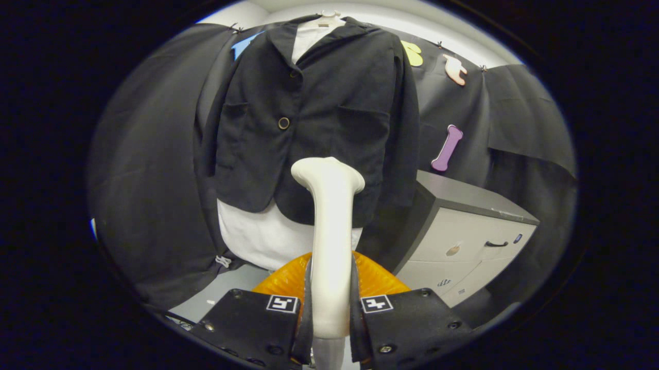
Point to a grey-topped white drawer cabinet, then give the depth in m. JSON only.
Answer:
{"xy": [463, 231], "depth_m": 0.261}

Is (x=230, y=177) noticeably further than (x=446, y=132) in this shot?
No

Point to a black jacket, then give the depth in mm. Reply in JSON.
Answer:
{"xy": [319, 113], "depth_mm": 269}

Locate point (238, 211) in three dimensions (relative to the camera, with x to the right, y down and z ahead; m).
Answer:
(-0.206, 0.060, 0.312)

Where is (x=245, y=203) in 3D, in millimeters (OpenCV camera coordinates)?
(-177, 37, 296)

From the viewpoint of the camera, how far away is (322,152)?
286mm

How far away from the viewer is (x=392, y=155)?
0.32m

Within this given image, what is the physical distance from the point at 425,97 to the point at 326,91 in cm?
68.7

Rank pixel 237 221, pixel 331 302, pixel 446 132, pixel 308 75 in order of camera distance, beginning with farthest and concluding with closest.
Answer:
pixel 446 132 > pixel 237 221 > pixel 308 75 > pixel 331 302

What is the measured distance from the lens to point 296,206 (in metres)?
0.30

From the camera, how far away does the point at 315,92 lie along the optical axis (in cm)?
26.1

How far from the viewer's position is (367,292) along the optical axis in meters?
0.08

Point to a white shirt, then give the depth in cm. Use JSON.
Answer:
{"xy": [257, 236], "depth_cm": 31.9}

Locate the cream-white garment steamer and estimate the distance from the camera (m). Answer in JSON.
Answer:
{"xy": [329, 221], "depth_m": 0.128}

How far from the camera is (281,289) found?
77 millimetres

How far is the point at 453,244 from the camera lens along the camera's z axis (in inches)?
10.86

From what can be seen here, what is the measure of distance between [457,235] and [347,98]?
38.7cm

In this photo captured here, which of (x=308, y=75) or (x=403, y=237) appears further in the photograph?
(x=403, y=237)

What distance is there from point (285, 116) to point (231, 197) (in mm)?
218

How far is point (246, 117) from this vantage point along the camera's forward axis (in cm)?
27.0

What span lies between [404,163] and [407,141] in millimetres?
53
